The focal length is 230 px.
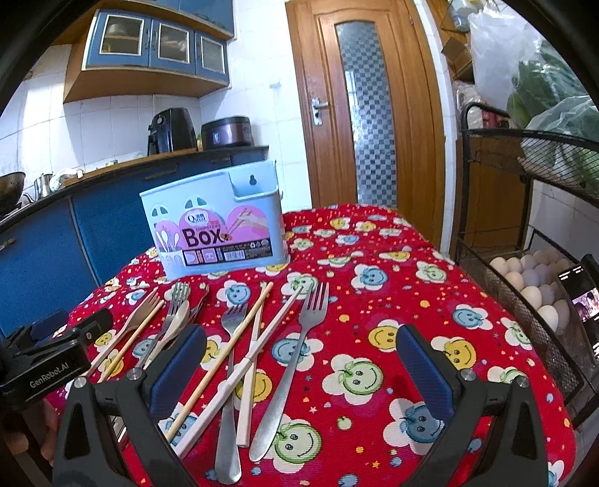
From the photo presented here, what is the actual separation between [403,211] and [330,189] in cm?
47.8

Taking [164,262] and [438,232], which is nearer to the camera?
[164,262]

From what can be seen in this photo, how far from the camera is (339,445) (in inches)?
3.64

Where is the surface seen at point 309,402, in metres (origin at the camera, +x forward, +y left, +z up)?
(0.122, -0.006, -0.088)

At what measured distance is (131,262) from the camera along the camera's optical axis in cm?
41.0

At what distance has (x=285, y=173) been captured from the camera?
144.9 cm

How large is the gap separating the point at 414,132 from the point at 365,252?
1214 millimetres

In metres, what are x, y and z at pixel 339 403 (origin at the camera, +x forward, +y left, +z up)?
(0.118, -0.024, -0.086)

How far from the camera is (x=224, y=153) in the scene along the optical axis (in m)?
1.020

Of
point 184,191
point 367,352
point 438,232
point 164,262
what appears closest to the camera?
point 367,352

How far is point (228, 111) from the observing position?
1.330 meters

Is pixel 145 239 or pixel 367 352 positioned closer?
pixel 367 352

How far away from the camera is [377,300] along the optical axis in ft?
0.663

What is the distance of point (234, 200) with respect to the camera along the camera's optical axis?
24.8 centimetres

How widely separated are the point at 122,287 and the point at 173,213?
17.8 cm

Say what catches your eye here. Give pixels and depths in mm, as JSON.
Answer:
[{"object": "red smiley-flower tablecloth", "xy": [468, 318], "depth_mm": 148}, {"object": "wooden door", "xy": [371, 112], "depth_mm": 1100}]

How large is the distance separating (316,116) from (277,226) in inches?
48.74

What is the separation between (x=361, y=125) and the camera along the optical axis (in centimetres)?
115.4
